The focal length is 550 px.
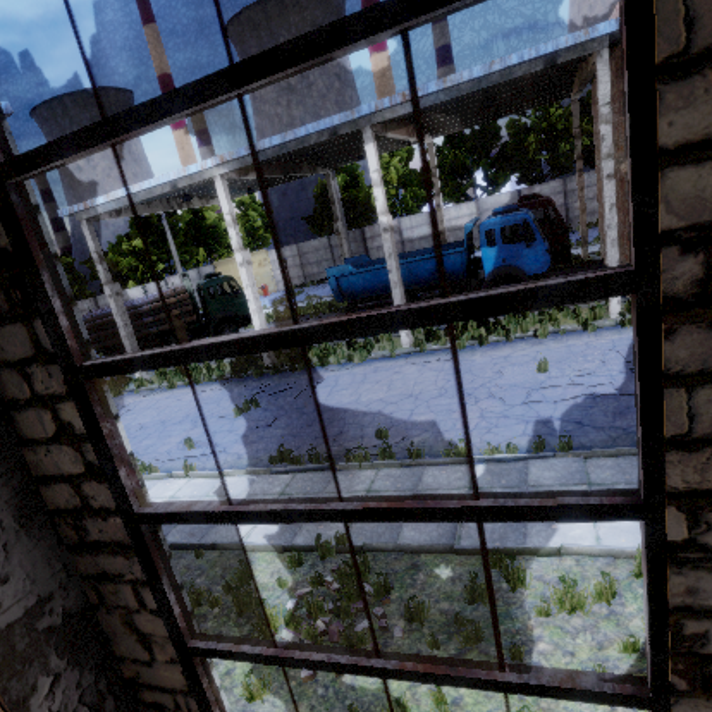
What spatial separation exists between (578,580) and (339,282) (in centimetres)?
1829

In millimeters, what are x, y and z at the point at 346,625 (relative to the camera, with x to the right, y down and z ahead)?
(-143, 3793, 7352)

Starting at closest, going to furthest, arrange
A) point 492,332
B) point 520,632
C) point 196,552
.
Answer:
point 520,632, point 196,552, point 492,332

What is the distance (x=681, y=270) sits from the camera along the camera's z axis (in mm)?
2069

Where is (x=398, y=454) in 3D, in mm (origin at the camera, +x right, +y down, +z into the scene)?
(904, 2285, 12424)

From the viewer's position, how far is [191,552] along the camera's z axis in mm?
9961

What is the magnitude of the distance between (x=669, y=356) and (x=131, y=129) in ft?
7.82

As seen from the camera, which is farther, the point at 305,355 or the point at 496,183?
the point at 496,183

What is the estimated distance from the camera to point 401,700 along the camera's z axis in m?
6.00

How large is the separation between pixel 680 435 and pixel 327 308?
105 ft

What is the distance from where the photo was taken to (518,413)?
13330 millimetres

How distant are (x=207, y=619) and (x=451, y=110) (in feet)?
78.7

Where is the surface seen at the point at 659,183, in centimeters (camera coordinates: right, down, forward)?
(99, -55, 202)

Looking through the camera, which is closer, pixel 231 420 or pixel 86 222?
pixel 231 420

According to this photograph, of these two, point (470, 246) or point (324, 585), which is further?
point (470, 246)

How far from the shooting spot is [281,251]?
50.1m

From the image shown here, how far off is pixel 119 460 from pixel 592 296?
2.64m

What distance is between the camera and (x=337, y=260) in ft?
160

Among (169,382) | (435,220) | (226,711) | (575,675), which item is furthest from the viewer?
(435,220)

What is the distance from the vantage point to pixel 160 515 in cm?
316

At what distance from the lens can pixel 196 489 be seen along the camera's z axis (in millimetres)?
12765

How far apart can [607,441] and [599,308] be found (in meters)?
9.26

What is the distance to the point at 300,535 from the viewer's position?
32.3 feet
